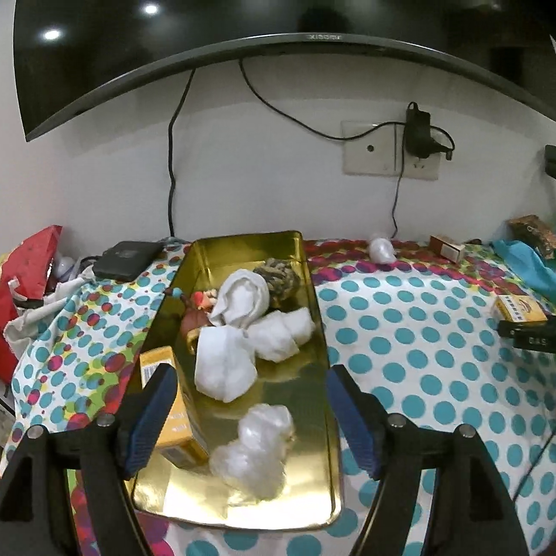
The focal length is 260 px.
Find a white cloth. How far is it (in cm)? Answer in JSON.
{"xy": [244, 294], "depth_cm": 23.7}
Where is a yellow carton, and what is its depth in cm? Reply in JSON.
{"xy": [180, 442], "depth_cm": 14.2}
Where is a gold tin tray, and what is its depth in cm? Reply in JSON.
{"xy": [309, 502], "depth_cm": 13.9}
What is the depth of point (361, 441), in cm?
7.1
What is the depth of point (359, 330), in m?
0.26
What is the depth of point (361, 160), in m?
0.33
